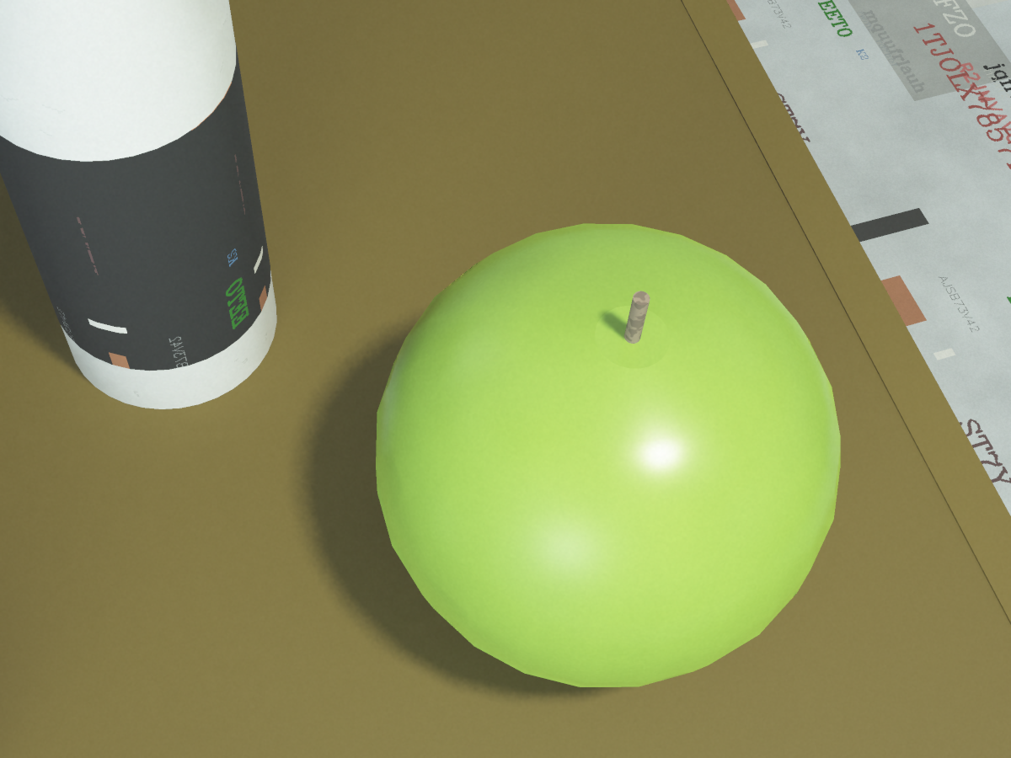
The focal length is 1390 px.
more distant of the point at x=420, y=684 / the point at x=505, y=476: point at x=420, y=684
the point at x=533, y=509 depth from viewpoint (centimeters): 20.6
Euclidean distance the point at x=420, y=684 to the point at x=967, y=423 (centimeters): 35.3
